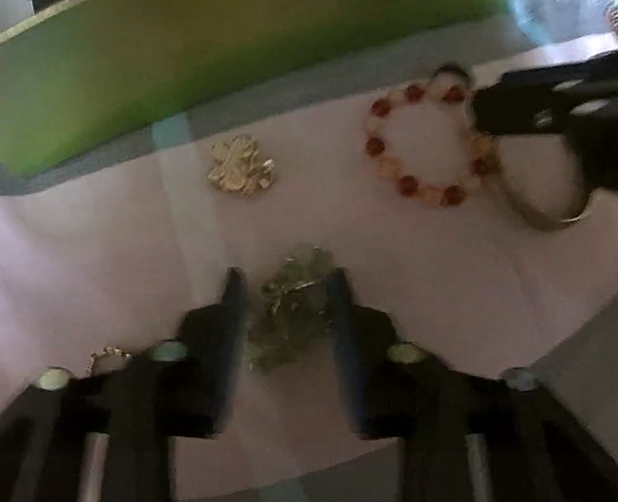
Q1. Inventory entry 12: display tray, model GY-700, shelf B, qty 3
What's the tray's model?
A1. The display tray's model is GY-700.

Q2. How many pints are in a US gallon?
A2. There are 8 pints in a US gallon.

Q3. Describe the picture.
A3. Black gripper fingers reach toward a pale green, tangled item on a pinkish cloth, with a gold ornament, a red and peach beaded bracelet and a plain bangle nearby, and a green object along the top edge.

Q4. Say the depth of the gold brooch at pixel (239, 172). I need it in centimeters. A rough figure will do. Format: JSON
A4. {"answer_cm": 14}

Q5. How far from the camera would you say point (425, 217) is (centimeters)? A rough figure will do. Format: JSON
A5. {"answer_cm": 15}

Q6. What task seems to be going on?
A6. Picking up or sorting jewelry

Q7. Which is farther away in this picture, point (435, 72) or point (387, 278)? Format: JSON
A7. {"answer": "point (435, 72)"}

Q8. Point (294, 74) and point (477, 319): which of them is farther from the lens? Format: JSON
A8. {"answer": "point (294, 74)"}

